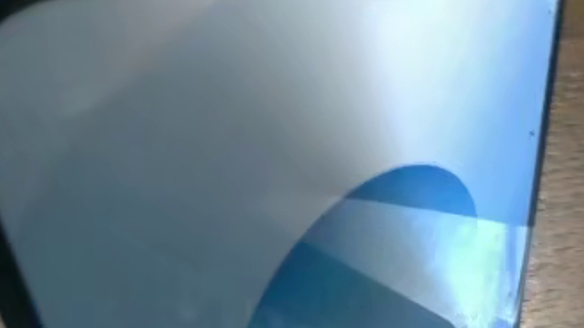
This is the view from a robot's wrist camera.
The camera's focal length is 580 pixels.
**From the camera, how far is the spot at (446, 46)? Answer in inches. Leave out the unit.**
2.8

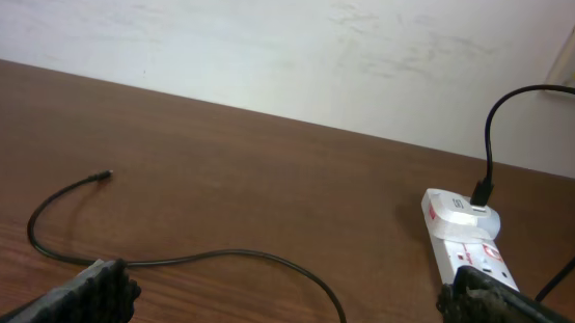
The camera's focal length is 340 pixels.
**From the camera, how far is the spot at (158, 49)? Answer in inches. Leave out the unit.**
24.1

